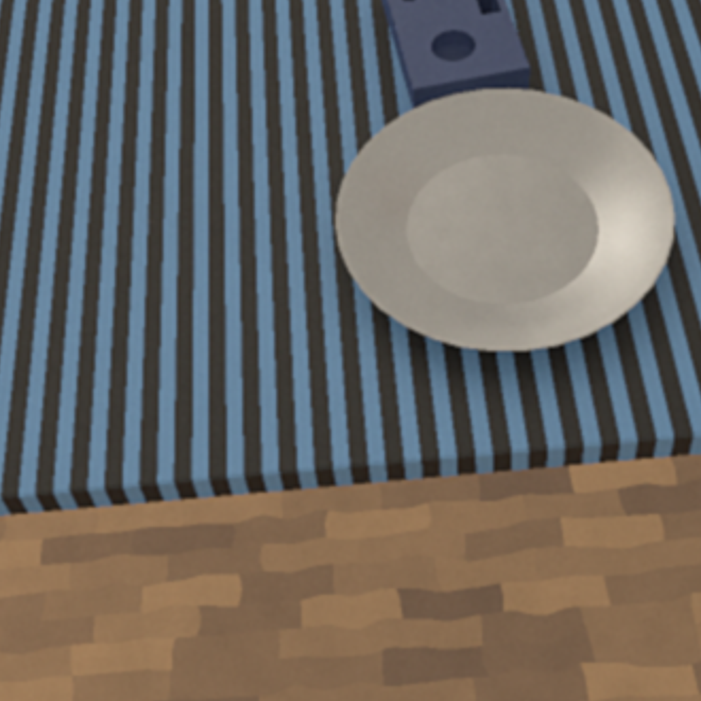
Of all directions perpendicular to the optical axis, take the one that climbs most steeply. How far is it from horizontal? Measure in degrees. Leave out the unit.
33
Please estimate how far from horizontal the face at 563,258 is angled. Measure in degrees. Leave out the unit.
0
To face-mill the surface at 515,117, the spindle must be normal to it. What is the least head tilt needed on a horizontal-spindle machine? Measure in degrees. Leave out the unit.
66
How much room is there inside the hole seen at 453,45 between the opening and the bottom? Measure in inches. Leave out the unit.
0.6
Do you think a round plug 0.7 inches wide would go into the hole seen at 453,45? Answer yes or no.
Yes
